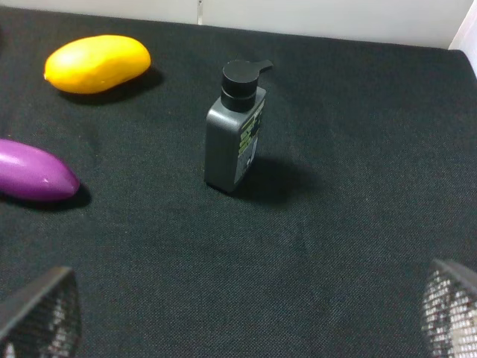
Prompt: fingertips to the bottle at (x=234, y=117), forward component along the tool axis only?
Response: About 29.6 cm, forward only.

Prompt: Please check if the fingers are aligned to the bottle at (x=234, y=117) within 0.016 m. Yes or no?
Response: no

